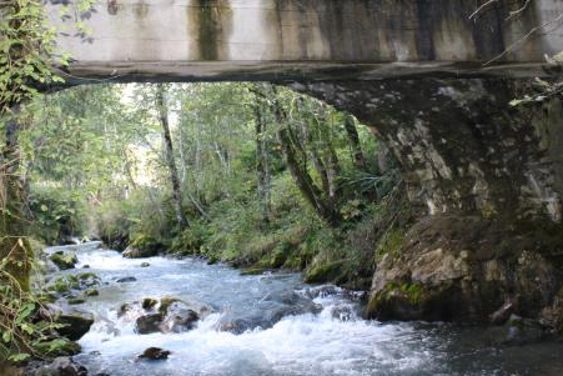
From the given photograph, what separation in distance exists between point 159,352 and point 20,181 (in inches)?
173

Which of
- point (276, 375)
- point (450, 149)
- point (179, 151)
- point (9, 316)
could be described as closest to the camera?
point (9, 316)

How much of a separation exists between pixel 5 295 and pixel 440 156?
6657mm

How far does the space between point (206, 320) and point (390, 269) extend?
3.08m

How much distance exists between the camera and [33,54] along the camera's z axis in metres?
4.35

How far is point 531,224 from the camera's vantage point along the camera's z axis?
882cm

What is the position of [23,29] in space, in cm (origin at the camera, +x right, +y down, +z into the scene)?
(-177, -109, 429)

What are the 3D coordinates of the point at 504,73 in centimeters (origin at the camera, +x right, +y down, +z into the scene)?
(261, -135, 752)

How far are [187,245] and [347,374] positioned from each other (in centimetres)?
1425

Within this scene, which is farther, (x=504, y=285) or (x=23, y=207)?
(x=504, y=285)

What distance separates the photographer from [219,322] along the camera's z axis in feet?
33.6

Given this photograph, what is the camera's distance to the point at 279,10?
6028mm

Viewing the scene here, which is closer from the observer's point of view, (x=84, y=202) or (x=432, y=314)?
(x=84, y=202)

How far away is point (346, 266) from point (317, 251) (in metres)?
1.79

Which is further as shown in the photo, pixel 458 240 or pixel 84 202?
pixel 458 240

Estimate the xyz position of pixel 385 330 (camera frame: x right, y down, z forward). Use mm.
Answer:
(1447, 1981, 9231)

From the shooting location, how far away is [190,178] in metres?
23.8

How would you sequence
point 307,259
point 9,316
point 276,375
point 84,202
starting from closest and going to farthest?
1. point 9,316
2. point 84,202
3. point 276,375
4. point 307,259

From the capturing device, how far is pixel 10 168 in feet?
16.5

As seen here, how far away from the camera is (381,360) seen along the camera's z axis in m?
7.92

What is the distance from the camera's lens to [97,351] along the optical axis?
926 cm

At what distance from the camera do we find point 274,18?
601cm

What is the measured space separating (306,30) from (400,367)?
400 cm
